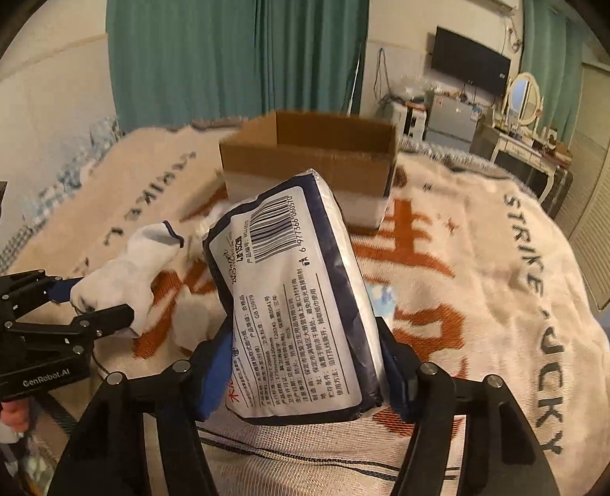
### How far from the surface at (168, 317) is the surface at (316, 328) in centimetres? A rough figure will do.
21

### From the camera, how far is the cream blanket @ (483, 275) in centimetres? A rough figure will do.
26

